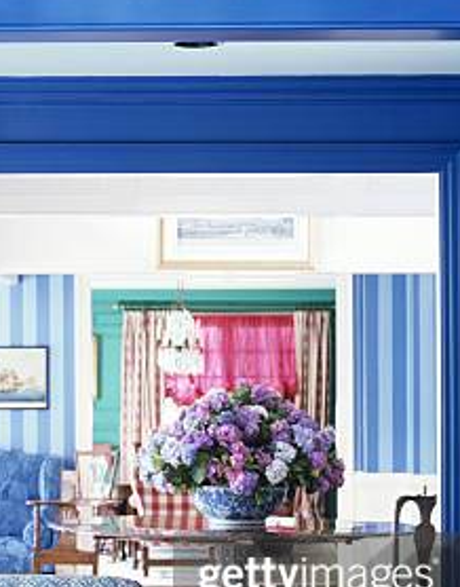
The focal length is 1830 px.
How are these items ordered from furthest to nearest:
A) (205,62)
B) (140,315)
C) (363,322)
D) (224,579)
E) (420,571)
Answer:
(140,315), (363,322), (224,579), (420,571), (205,62)

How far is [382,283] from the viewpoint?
1487 cm

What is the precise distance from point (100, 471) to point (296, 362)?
2.69 m

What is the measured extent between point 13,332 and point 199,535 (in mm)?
7775

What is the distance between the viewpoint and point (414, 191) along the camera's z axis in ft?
33.4

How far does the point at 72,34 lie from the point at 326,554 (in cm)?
744

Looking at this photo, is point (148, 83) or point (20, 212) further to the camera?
point (20, 212)

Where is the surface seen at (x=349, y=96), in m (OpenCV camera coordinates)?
(0.47, -0.78, 7.32)

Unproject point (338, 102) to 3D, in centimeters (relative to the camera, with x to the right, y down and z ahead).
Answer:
(43, -76, 733)

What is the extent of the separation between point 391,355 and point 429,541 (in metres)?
6.16

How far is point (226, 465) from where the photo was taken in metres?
9.01

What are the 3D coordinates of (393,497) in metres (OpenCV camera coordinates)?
(1.27, 1.58, 14.23)

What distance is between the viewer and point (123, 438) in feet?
57.2

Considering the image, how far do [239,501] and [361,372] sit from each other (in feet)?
19.1

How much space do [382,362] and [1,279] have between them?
372 centimetres

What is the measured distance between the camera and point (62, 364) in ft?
53.8

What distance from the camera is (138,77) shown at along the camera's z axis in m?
7.30

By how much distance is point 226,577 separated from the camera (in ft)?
35.3

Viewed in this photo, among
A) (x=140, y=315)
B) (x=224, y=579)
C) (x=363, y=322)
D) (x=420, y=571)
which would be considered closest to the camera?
(x=420, y=571)

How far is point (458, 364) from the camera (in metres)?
7.31

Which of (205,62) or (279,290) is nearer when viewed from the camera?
(205,62)

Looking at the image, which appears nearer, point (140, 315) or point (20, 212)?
point (20, 212)

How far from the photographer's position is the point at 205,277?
16712 millimetres
